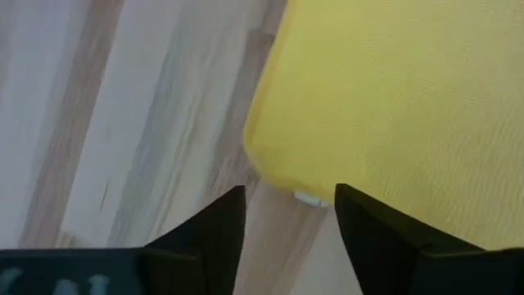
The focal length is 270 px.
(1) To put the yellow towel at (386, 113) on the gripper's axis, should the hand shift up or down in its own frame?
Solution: Up.
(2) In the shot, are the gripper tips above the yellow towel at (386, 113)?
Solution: No.
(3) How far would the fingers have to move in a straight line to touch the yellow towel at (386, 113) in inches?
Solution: 2.8 inches.
